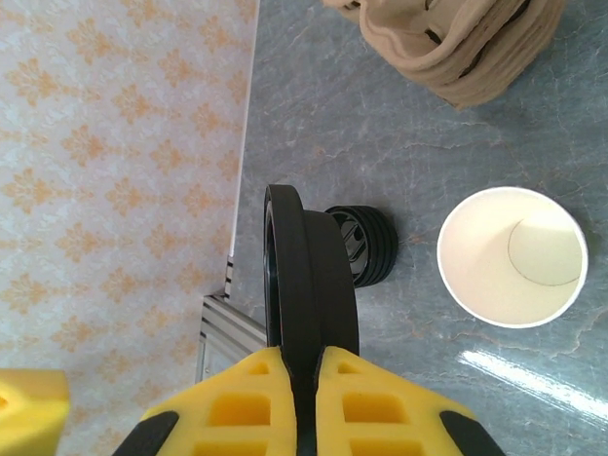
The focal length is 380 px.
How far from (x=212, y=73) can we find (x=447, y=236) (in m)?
0.538

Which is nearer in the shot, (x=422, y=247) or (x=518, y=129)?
(x=518, y=129)

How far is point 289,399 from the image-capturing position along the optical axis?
67 mm

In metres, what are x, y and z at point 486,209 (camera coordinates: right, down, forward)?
(0.132, -0.014, 0.272)

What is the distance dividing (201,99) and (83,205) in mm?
255

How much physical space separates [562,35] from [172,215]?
57.5 cm

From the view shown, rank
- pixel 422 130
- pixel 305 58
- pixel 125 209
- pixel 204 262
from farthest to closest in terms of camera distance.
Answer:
1. pixel 204 262
2. pixel 125 209
3. pixel 305 58
4. pixel 422 130

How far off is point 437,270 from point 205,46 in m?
0.525

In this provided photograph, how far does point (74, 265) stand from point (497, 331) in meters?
0.563

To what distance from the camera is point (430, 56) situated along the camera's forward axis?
0.249m

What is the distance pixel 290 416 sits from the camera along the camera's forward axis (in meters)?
0.062

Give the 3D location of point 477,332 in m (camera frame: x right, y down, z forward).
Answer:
(0.164, 0.099, 0.356)

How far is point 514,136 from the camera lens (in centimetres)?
33.1

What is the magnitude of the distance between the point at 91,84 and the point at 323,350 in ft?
1.932

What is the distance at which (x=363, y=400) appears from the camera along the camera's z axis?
7.0cm

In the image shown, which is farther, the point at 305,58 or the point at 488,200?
the point at 305,58

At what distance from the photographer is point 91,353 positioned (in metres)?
0.604

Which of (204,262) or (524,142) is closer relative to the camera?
(524,142)

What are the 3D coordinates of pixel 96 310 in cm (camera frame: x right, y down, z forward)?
(-32.5, 12.9, 59.8)

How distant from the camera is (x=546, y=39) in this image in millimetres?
262

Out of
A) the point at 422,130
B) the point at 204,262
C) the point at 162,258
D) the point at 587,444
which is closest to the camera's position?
the point at 587,444

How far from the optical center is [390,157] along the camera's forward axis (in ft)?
1.393

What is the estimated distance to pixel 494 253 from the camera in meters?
0.317
